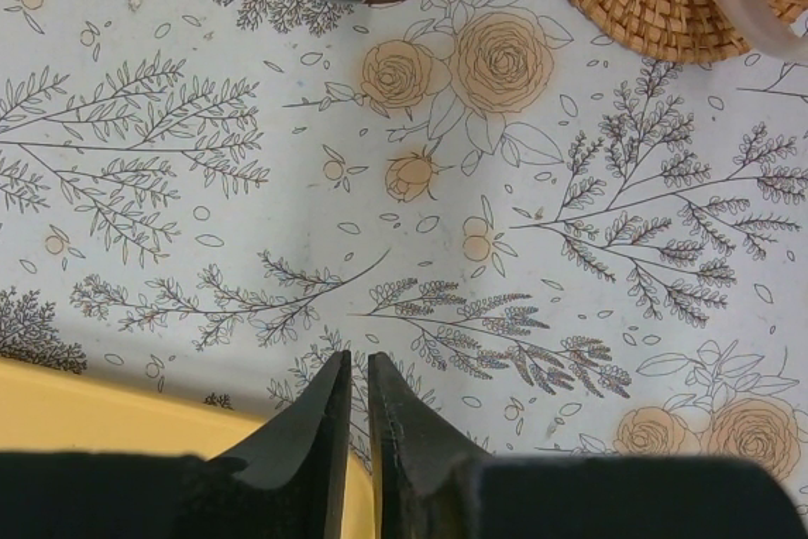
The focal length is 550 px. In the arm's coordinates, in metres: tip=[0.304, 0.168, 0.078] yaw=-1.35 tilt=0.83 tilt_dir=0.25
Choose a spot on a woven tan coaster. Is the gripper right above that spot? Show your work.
Woven tan coaster: at (662, 16)
Going straight down, the gripper lands at: (368, 335)
Offset right in the image ≈ 0.111 m
Offset up in the image ≈ 0.121 m
Image right, in the arm's axes = (cos(yaw), sin(yaw)) = (cos(-1.35), sin(-1.35)) = (0.219, -0.976)
Image up, in the arm's axes = (-sin(yaw), cos(yaw)) = (0.976, 0.219)
Move = offset right × image right + offset up × image up = 0.111 × (0.219, -0.976) + 0.121 × (0.976, 0.219) = (0.142, -0.082) m
Target = tip + move = (0.304, 0.168) + (0.142, -0.082) = (0.446, 0.086) m
Distance to move = √(0.142² + (-0.082)²) = 0.164 m
Lined up (within 0.02 m)? 0.164 ≥ 0.02, so no
